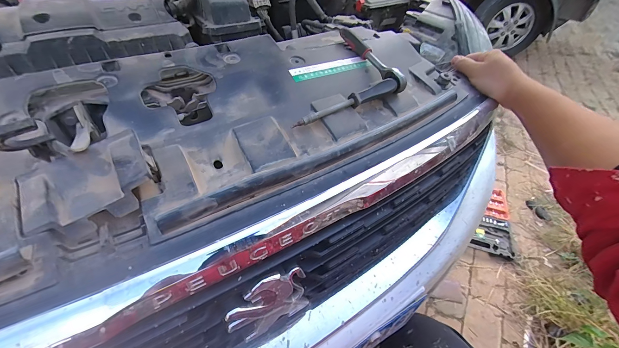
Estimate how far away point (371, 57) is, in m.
0.401
